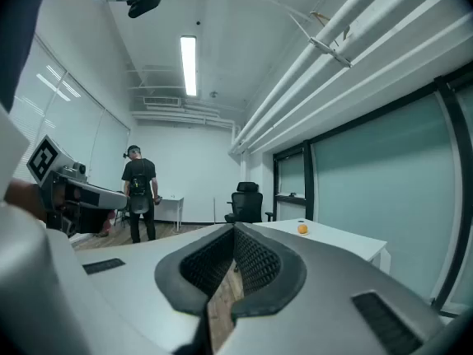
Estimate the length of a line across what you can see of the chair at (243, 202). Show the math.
Physical size ≈ 53.6 cm
Endpoints: (229, 202), (261, 202)
Size in the image = 261 − 229 = 32 px
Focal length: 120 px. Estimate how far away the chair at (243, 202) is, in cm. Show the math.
Distance from the camera = focal length × physical size ÷ size in the image = 120 × 53.6 ÷ 32 = 201.0 cm
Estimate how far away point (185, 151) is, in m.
3.248
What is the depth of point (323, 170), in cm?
147.4
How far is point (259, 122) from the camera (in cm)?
199.2
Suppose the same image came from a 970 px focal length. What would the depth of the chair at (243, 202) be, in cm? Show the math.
Distance from the camera = focal length × physical size ÷ size in the image = 970 × 53.6 ÷ 32 = 1624.8 cm
